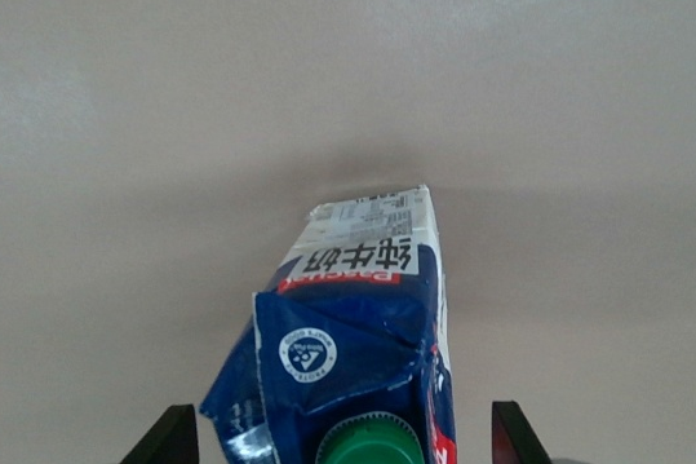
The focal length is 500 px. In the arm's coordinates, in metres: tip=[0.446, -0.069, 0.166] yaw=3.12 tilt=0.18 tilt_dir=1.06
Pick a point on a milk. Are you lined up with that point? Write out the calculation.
Milk: at (350, 344)
Spot straight below the gripper: (344, 410)
Error right in the picture ≈ 0.003 m
Error up in the picture ≈ 0.026 m
Picture right, in the arm's axes = (cos(yaw), sin(yaw)) = (cos(3.12), sin(3.12)) = (-1.000, 0.022)
Picture up, in the arm's axes = (-sin(yaw), cos(yaw)) = (-0.022, -1.000)
Move = error right · picture right + error up · picture up = 0.003 · (-1.000, 0.022) + 0.026 · (-0.022, -1.000) = (-0.004, -0.026) m
New position = tip + move = (0.446, -0.069) + (-0.004, -0.026) = (0.442, -0.095) m
Distance to move = √((-0.004)² + (-0.026)²) = 0.026 m
Lined up (within 0.02 m)? 0.026 ≥ 0.02, so no
